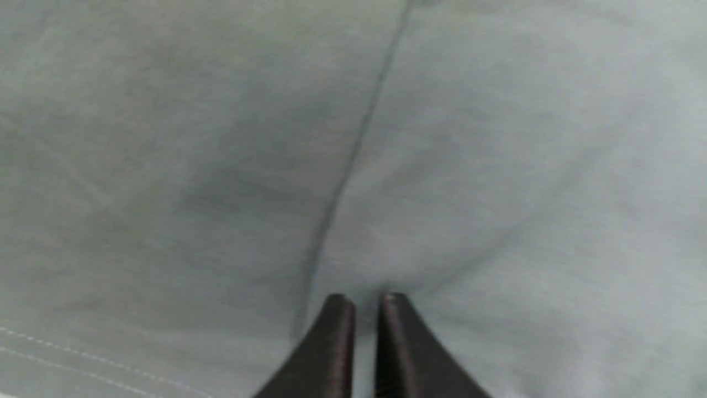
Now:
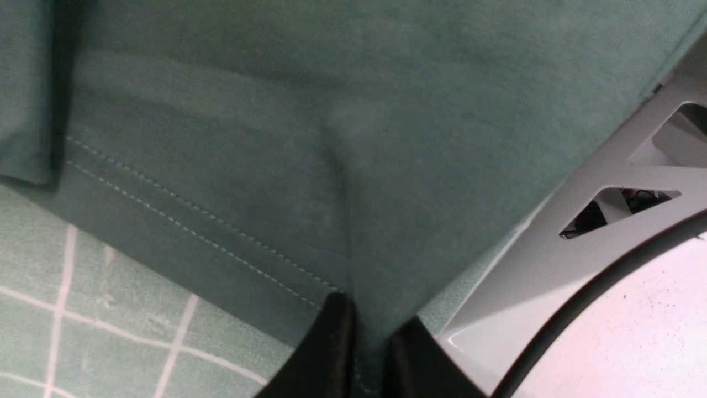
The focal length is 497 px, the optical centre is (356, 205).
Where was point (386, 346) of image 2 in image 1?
on the gripper
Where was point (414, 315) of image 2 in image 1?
on the gripper
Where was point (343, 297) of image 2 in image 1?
on the gripper
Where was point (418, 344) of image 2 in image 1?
on the gripper
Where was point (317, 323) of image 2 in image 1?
on the gripper
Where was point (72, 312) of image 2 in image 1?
out of view
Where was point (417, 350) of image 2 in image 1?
on the gripper
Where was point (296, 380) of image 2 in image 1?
on the gripper
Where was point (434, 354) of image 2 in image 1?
on the gripper
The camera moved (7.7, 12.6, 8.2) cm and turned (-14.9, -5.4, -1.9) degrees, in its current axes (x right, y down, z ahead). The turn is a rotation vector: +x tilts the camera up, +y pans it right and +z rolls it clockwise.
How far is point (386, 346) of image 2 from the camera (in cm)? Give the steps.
Same point in image 1: it moves with the camera, so can't triangulate
Depth ≈ 9.5 cm
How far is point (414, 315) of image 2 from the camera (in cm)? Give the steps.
Same point in image 1: it moves with the camera, so can't triangulate
Depth ≈ 10.2 cm
